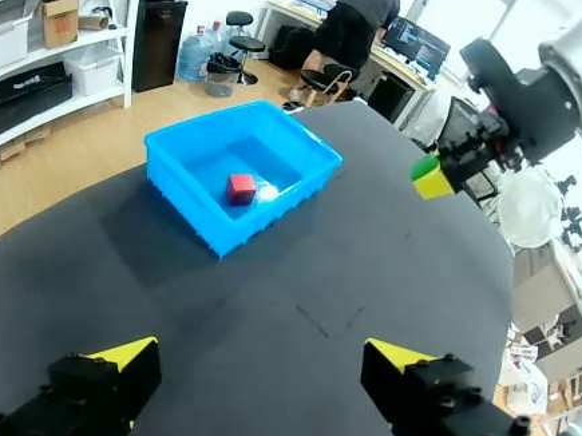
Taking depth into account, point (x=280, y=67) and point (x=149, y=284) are 2.992 m apart.
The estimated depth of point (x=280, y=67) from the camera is 2.727 m.
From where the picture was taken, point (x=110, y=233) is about 0.276 m away.
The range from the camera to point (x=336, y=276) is 0.360 m.
